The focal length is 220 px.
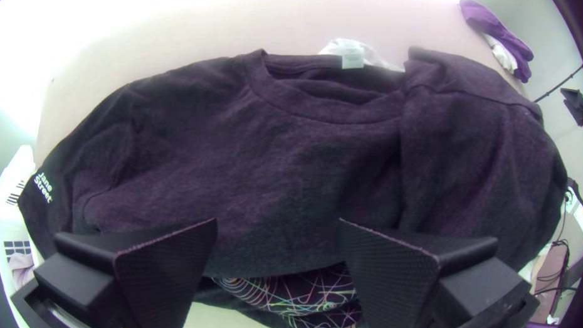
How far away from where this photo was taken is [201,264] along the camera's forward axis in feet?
0.278

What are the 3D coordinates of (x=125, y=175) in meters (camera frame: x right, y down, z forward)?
(-0.132, 0.009, 0.135)

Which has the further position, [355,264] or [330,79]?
[330,79]

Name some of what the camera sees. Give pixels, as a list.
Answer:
- black t-shirt (291, 159)
- lettered sleeve (42, 184)

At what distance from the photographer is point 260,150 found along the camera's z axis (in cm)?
13.2

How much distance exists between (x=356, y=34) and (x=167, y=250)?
29.6 cm

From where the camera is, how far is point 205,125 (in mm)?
148

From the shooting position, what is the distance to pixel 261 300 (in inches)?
4.81

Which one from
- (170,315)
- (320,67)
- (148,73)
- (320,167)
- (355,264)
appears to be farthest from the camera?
(148,73)

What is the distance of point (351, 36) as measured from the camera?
23.6 centimetres

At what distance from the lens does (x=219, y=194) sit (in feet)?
0.416

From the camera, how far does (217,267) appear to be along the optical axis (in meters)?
0.111

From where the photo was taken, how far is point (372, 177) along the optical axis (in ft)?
0.403

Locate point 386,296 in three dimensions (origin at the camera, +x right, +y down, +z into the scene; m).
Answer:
(0.036, 0.048, 0.063)

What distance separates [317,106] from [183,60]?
0.171 meters

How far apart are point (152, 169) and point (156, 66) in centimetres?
13.8

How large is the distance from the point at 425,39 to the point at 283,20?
0.238m
